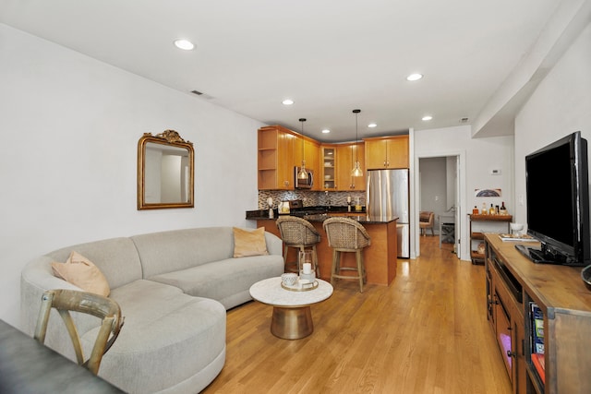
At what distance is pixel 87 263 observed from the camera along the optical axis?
2342 millimetres

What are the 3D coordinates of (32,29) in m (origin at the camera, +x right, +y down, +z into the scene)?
(-2.06, -1.32, 2.34)

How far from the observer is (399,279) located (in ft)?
14.5

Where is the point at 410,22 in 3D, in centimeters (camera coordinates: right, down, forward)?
(86, -131, 223)

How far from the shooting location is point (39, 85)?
247cm

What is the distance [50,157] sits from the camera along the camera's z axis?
8.32 ft

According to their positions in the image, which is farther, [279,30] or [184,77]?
[184,77]

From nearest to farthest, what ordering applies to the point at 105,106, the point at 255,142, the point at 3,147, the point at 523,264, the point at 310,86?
the point at 523,264 → the point at 3,147 → the point at 105,106 → the point at 310,86 → the point at 255,142

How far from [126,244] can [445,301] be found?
11.6 ft

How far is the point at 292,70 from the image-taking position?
3096mm

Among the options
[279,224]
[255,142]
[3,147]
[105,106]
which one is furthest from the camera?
[255,142]

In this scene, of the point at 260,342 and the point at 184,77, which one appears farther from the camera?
the point at 184,77

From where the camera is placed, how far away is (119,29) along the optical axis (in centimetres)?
236

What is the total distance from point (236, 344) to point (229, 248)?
1617 mm

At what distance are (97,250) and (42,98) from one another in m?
1.36

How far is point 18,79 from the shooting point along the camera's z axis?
7.71 feet

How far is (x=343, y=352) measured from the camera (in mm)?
2363

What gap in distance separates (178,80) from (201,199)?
151 centimetres

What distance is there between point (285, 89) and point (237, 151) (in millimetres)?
1426

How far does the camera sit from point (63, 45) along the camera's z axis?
8.54ft

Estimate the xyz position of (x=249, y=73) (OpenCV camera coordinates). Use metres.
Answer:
(-0.49, -1.31, 3.16)

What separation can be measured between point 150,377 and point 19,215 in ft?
5.83

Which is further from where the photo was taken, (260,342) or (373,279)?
(373,279)
